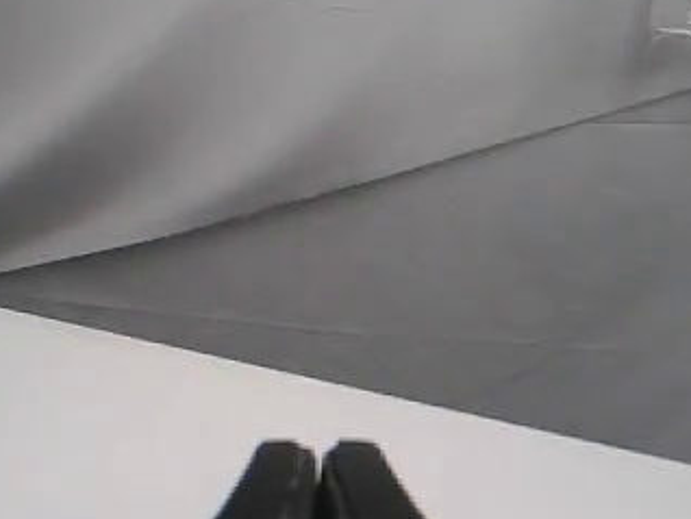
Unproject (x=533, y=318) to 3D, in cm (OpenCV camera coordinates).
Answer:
(16.9, 5.3, 97.0)

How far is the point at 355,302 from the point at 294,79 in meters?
0.220

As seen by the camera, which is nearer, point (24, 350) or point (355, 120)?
point (24, 350)

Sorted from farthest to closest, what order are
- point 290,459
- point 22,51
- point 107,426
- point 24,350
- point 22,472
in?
point 22,51, point 24,350, point 107,426, point 22,472, point 290,459

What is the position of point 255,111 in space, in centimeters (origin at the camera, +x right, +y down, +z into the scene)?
(-8.4, -13.7, 99.0)

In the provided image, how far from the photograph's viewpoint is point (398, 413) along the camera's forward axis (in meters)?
0.664

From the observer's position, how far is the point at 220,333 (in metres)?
1.087

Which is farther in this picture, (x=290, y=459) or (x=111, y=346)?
(x=111, y=346)

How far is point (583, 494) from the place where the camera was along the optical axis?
58.3cm

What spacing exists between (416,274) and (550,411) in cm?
17.5

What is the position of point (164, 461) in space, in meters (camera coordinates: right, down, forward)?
(-0.103, 0.115, 0.601)

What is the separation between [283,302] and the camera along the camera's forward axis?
1.051 m

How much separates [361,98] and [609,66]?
0.213m

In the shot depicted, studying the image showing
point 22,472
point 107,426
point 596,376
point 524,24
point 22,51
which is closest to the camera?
point 22,472

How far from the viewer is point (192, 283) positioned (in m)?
1.079

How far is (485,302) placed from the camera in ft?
3.219

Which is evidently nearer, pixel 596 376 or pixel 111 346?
pixel 111 346

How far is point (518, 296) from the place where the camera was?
38.14 inches

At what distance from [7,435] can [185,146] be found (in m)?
0.457

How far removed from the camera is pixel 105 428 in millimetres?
636

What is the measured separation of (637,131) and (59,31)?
0.542 meters

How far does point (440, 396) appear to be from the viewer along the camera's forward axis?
1026 millimetres

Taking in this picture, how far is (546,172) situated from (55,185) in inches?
19.38
